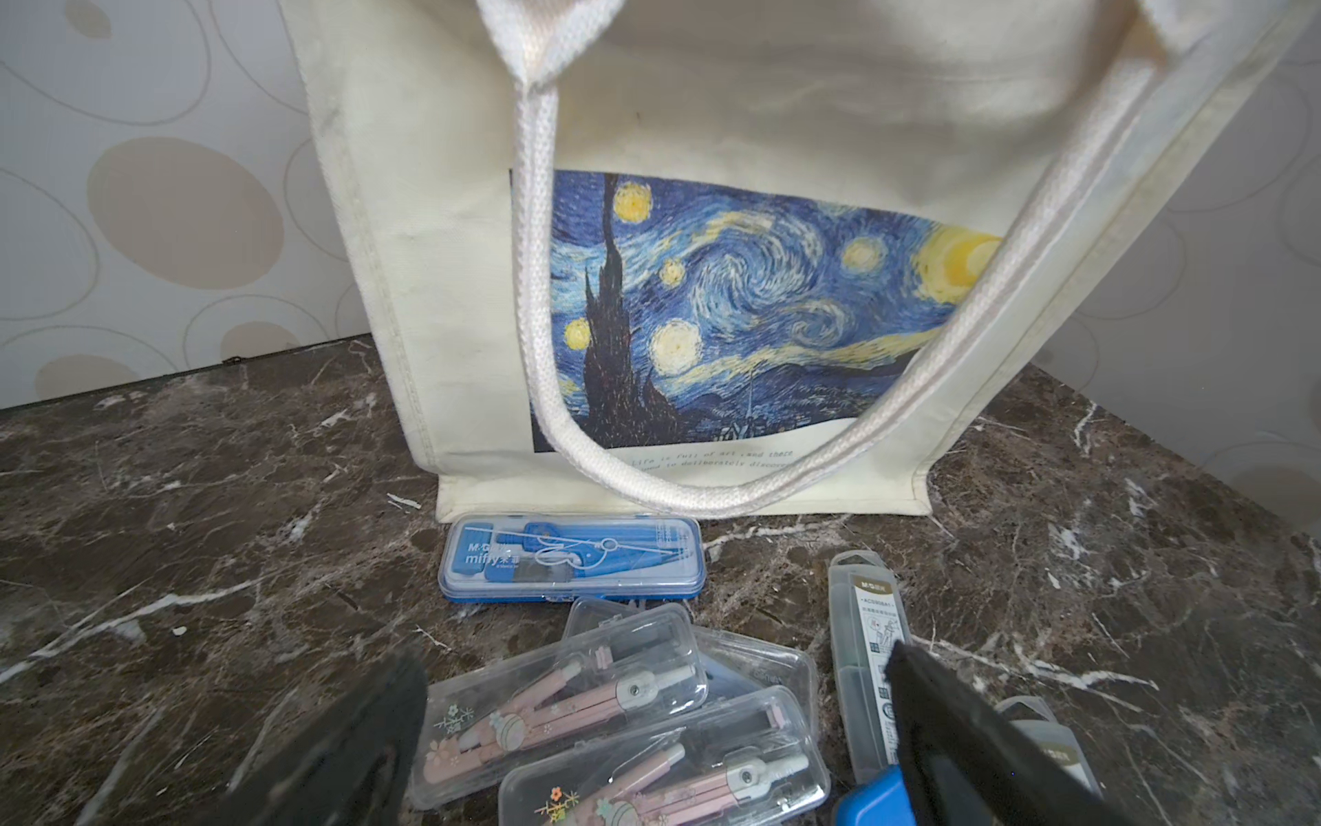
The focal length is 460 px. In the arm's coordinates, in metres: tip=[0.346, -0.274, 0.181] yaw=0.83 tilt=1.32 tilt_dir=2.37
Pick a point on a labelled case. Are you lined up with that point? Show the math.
Labelled case: at (745, 663)
Spot straight below the gripper: below the picture
Gap right in the picture ≈ 0.069 m
Gap up in the picture ≈ 0.066 m
Picture right, in the arm's axes = (cos(yaw), sin(yaw)) = (cos(0.83), sin(0.83)) = (0.675, 0.738)
Picture up, in the arm's axes = (-sin(yaw), cos(yaw)) = (-0.738, 0.675)
Move = gap right * picture right + gap up * picture up = 0.069 * (0.675, 0.738) + 0.066 * (-0.738, 0.675) = (-0.002, 0.095) m
Goal = tip + move = (0.346, -0.274) + (-0.002, 0.095) = (0.344, -0.179) m
Distance to move = sqrt((-0.002)^2 + 0.095^2) = 0.095 m
Lined up (within 0.02 m)? 0.095 >= 0.02, so no
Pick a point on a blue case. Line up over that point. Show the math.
Blue case: at (516, 557)
Spot straight below the gripper: below the picture
Gap right in the picture ≈ -0.064 m
Gap up in the picture ≈ 0.113 m
Picture right, in the arm's axes = (cos(yaw), sin(yaw)) = (cos(0.83), sin(0.83)) = (0.675, 0.738)
Picture up, in the arm's axes = (-sin(yaw), cos(yaw)) = (-0.738, 0.675)
Move = gap right * picture right + gap up * picture up = -0.064 * (0.675, 0.738) + 0.113 * (-0.738, 0.675) = (-0.127, 0.029) m
Goal = tip + move = (0.346, -0.274) + (-0.127, 0.029) = (0.219, -0.245) m
Distance to move = sqrt((-0.127)^2 + 0.029^2) = 0.130 m
Lined up before the move (within 0.02 m)? 0.130 >= 0.02, so no
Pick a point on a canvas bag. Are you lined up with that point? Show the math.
Canvas bag: at (1025, 122)
Spot straight below the gripper: below the picture
Gap right in the picture ≈ 0.114 m
Gap up in the picture ≈ 0.136 m
Picture right, in the arm's axes = (cos(yaw), sin(yaw)) = (cos(0.83), sin(0.83)) = (0.675, 0.738)
Picture up, in the arm's axes = (-sin(yaw), cos(yaw)) = (-0.738, 0.675)
Move = gap right * picture right + gap up * picture up = 0.114 * (0.675, 0.738) + 0.136 * (-0.738, 0.675) = (-0.023, 0.176) m
Goal = tip + move = (0.346, -0.274) + (-0.023, 0.176) = (0.323, -0.098) m
Distance to move = sqrt((-0.023)^2 + 0.176^2) = 0.177 m
Lined up (within 0.02 m)? 0.177 >= 0.02, so no
